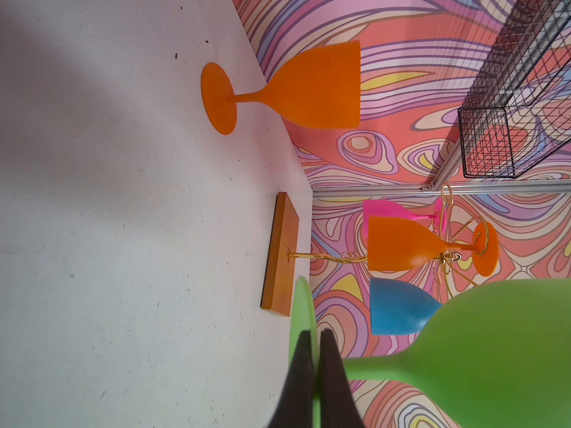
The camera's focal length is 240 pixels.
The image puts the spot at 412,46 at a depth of 0.404 m.
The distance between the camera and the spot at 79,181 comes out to 0.156 m.
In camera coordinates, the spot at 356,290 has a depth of 0.805 m.
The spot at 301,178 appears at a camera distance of 0.712 m.
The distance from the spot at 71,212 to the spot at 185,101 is 0.138 m.
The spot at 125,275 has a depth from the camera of 0.184 m.
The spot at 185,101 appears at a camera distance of 0.243 m.
